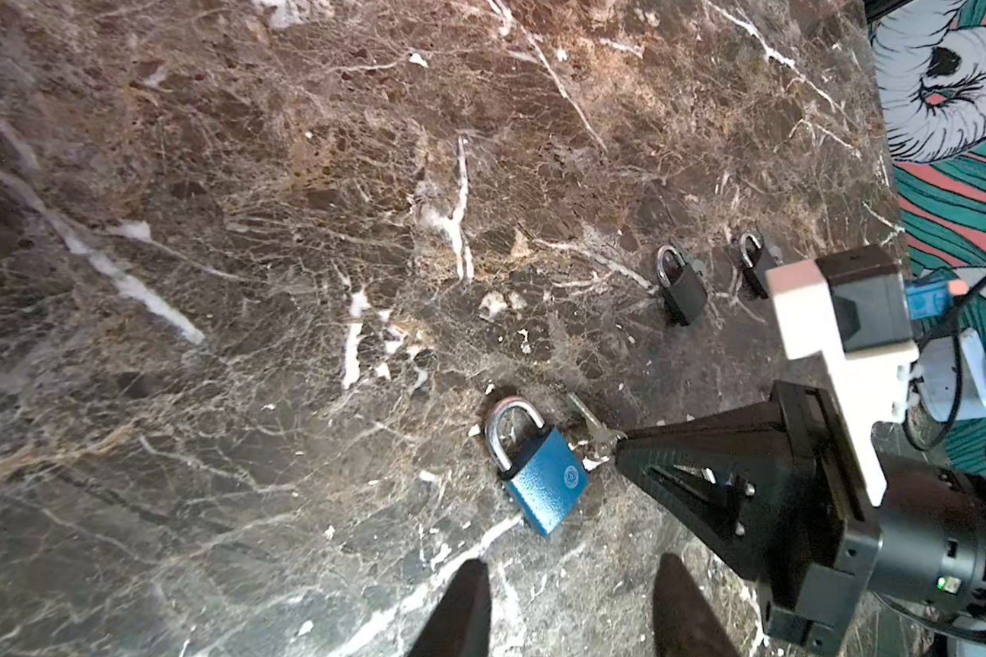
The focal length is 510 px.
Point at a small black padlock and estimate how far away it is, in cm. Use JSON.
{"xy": [681, 287], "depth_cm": 34.3}
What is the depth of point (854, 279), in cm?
18.8
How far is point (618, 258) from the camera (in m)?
0.327
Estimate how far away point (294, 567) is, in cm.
19.4
